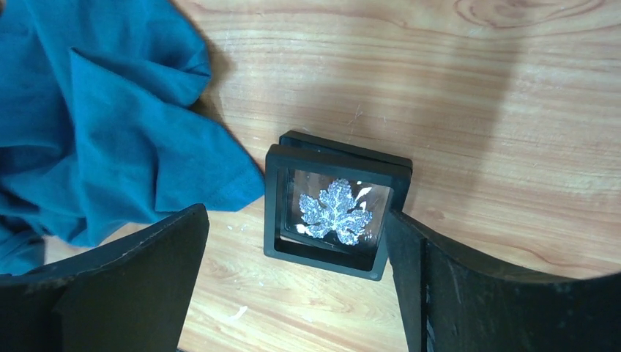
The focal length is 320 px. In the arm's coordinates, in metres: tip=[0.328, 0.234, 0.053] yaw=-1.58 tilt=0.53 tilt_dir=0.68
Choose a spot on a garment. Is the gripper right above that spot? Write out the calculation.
Garment: at (115, 158)
Spot straight below the gripper: (309, 191)
Error right in the picture ≈ -0.113 m
Error up in the picture ≈ 0.011 m
Picture right, in the arm's axes = (cos(yaw), sin(yaw)) = (cos(-1.58), sin(-1.58)) = (-0.009, -1.000)
Picture up, in the arm's axes = (-sin(yaw), cos(yaw)) = (1.000, -0.009)
Move = error right × picture right + error up × picture up = -0.113 × (-0.009, -1.000) + 0.011 × (1.000, -0.009) = (0.012, 0.113) m
Target = tip + move = (0.328, 0.234) + (0.012, 0.113) = (0.340, 0.347) m
Distance to move = √(0.012² + 0.113²) = 0.114 m
Lined up (within 0.02 m)? 0.114 ≥ 0.02, so no
